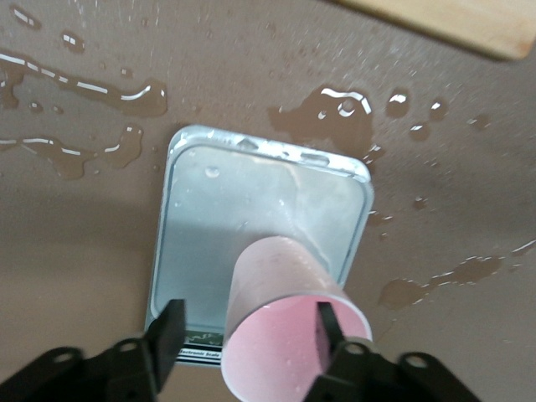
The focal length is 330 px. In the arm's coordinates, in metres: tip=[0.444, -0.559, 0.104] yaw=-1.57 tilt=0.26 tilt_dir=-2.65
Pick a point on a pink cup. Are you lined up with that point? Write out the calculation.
Pink cup: pixel (289, 336)
Going straight down, the gripper lands at: (249, 323)
Error right in the image ≈ 0.022 m
Error up in the image ≈ -0.018 m
Image right, in the arm's axes = (cos(yaw), sin(yaw)) = (cos(-1.57), sin(-1.57)) = (0.001, -1.000)
Image up, in the arm's axes = (-sin(yaw), cos(yaw)) = (1.000, 0.001)
Move = error right * image right + error up * image up = 0.022 * (0.001, -1.000) + (-0.018) * (1.000, 0.001) = (-0.018, -0.022) m
Target = tip + move = (0.444, -0.559) + (-0.018, -0.022) = (0.426, -0.581) m
Distance to move = sqrt((-0.018)^2 + (-0.022)^2) = 0.028 m
Lined up (within 0.02 m)? 0.028 >= 0.02, so no
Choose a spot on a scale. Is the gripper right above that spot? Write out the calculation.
Scale: pixel (251, 201)
Going straight down, the gripper lands at: (249, 323)
Error right in the image ≈ 0.007 m
Error up in the image ≈ 0.046 m
Image right, in the arm's axes = (cos(yaw), sin(yaw)) = (cos(-1.57), sin(-1.57)) = (0.001, -1.000)
Image up, in the arm's axes = (-sin(yaw), cos(yaw)) = (1.000, 0.001)
Move = error right * image right + error up * image up = 0.007 * (0.001, -1.000) + 0.046 * (1.000, 0.001) = (0.046, -0.007) m
Target = tip + move = (0.444, -0.559) + (0.046, -0.007) = (0.490, -0.566) m
Distance to move = sqrt(0.046^2 + (-0.007)^2) = 0.047 m
Lined up (within 0.02 m)? 0.047 >= 0.02, so no
